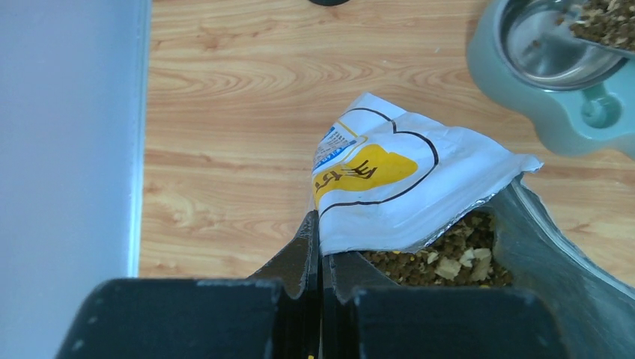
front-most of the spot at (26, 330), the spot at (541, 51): the spot at (541, 51)
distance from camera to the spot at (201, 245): 47.8 cm
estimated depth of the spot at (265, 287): 3.5 cm
